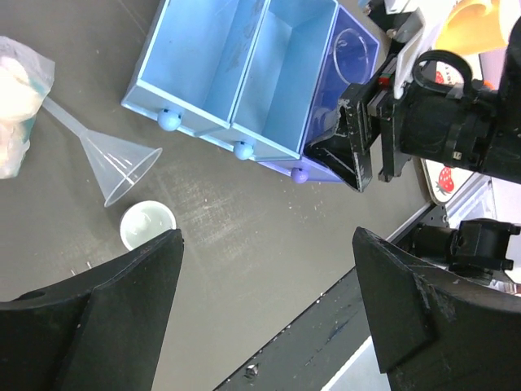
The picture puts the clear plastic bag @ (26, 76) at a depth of 8.3 inches.
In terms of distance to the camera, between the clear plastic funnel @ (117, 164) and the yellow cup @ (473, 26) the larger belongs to the yellow cup.
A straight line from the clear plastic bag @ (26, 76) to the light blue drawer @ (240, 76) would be 5.9 inches long.
